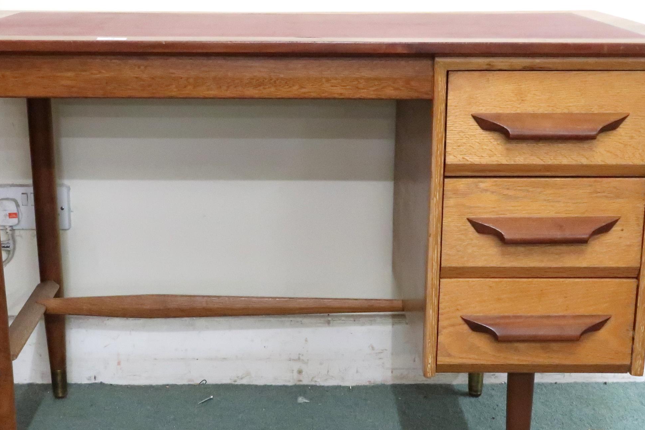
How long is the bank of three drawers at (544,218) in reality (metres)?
0.455 m
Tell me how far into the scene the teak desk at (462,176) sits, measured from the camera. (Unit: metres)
1.862 m
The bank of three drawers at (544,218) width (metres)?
0.302 m
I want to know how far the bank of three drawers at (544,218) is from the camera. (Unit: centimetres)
187.4 cm
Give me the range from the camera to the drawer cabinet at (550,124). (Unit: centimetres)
183.0 cm
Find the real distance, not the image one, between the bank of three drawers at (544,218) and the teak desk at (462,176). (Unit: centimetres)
14.1 cm
